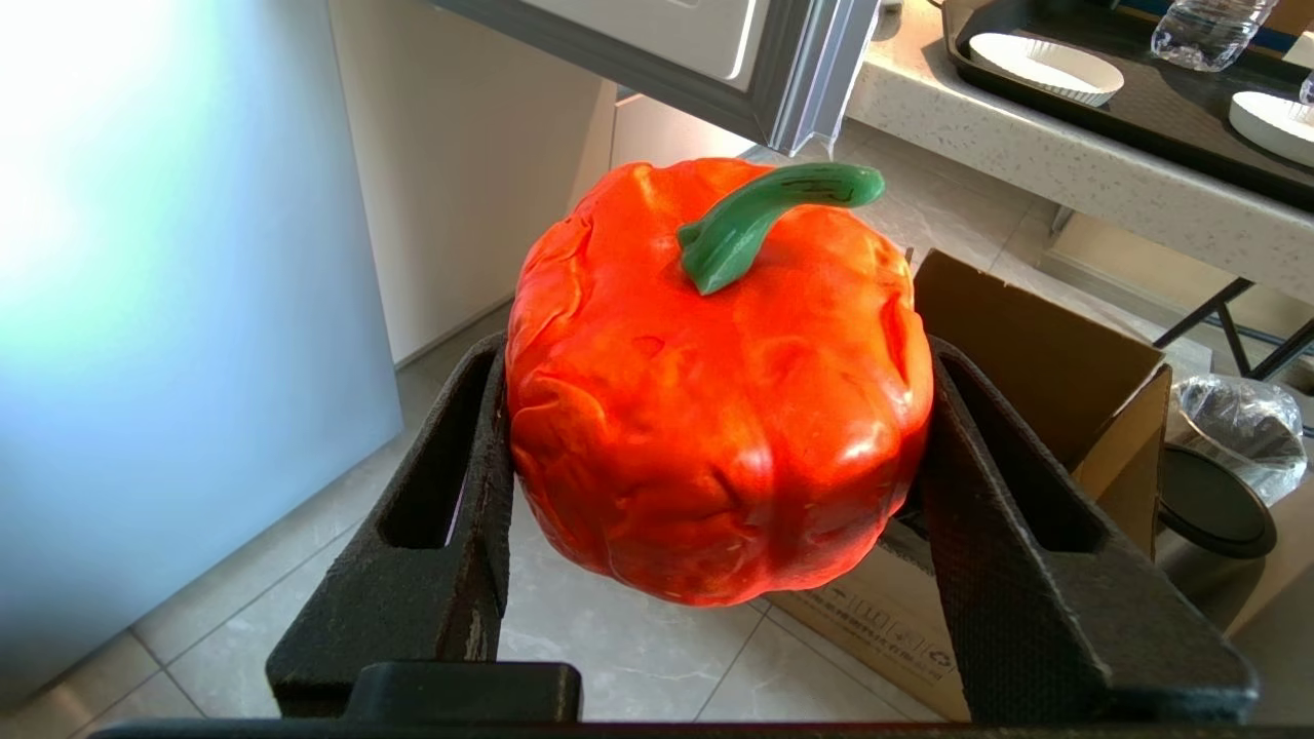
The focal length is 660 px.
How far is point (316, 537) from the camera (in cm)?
103.6
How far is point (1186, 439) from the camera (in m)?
1.055
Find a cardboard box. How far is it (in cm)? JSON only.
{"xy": [1074, 373], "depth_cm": 105.1}
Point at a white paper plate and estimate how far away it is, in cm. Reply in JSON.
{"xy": [1033, 60], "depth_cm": 49.1}
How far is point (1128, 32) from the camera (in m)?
0.597
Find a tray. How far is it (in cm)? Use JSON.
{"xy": [1174, 99], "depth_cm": 47.9}
